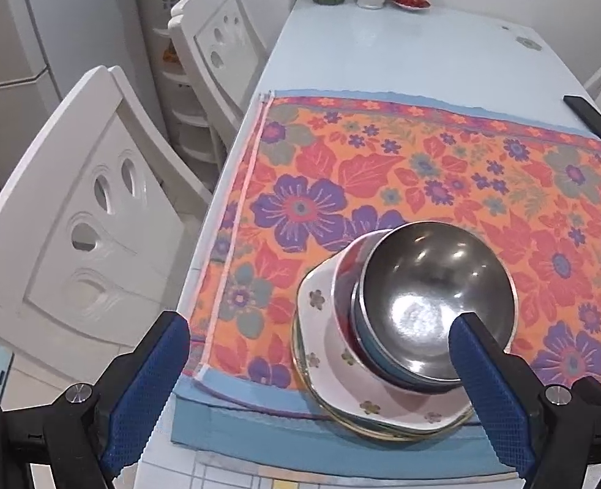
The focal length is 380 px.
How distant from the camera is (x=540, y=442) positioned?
63 millimetres

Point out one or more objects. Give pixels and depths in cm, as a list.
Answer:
- steel bowl (433,291): 26.6 cm
- orange floral cloth (503,199): 45.8 cm

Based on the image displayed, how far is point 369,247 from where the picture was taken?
29.3cm

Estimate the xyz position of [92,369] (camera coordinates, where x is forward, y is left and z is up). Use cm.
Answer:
(34.6, 22.4, -13.8)

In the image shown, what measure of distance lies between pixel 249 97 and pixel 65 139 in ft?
1.61

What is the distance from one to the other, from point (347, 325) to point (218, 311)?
0.518ft

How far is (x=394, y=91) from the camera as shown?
62.0cm

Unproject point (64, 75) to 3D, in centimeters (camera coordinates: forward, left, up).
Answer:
(78.7, 64.0, 43.6)

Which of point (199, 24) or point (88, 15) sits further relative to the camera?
point (88, 15)

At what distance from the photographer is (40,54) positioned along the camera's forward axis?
673 millimetres

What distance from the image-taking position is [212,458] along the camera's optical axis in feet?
0.96

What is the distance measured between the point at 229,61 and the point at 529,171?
600 millimetres

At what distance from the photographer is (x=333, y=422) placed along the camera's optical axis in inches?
12.11

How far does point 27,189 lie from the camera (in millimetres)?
278

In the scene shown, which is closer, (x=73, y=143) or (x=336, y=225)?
(x=73, y=143)

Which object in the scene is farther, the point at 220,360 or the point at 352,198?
the point at 352,198

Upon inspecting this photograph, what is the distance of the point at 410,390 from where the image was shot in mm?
235

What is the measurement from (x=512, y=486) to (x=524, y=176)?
42.4 centimetres
